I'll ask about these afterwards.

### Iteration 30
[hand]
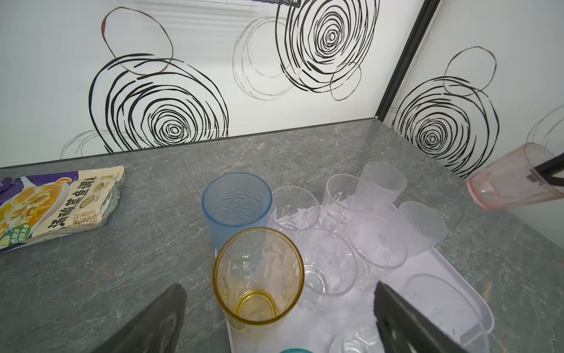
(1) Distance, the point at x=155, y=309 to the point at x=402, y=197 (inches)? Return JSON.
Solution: {"result_in": 20.9}

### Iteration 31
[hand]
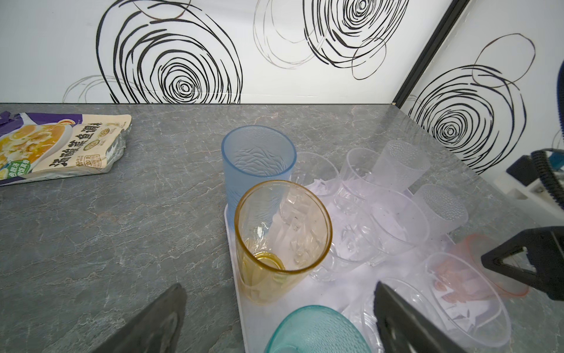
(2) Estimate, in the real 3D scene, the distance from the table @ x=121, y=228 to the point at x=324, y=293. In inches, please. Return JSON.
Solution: {"result_in": 11.5}
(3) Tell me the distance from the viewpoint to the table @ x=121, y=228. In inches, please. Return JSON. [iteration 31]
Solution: {"result_in": 10.9}
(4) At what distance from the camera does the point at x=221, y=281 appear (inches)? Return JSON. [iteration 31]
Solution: {"result_in": 10.1}
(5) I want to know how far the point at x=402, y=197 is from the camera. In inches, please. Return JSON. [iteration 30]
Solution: {"result_in": 18.9}
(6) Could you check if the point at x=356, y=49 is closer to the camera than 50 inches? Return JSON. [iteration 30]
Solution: {"result": true}
